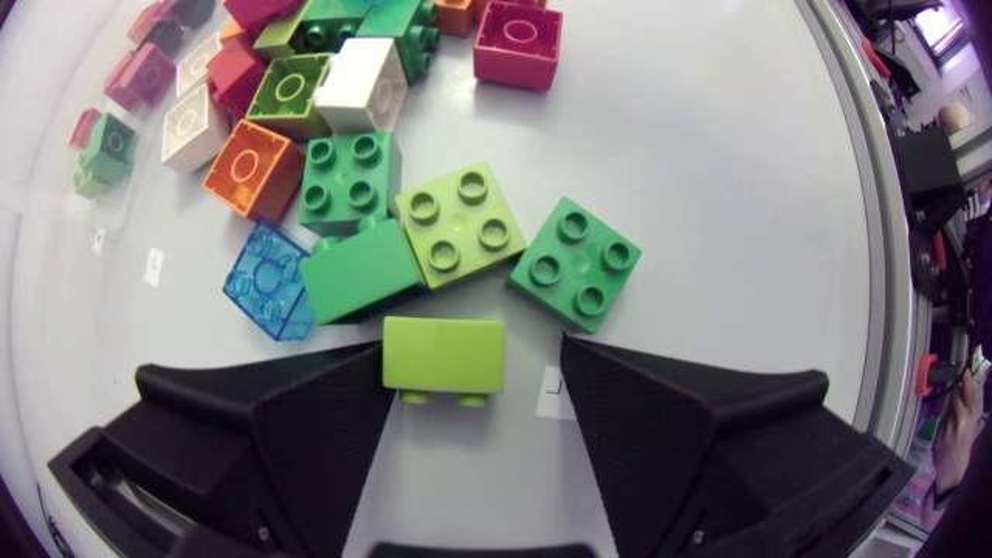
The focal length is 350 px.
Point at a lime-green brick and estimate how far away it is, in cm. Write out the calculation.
Location: (445, 357)
Endpoints: (381, 359), (502, 363)
Apparent span = √((502 - 381)² + (363 - 359)²) = 121 px
Physical span ≈ 3.0 cm
Depth = focal length · physical span / apparent span = 350 · 3.0 / 121 = 8.7 cm
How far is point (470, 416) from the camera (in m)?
0.112
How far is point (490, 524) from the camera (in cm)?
10.4
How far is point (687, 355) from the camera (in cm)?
11.6
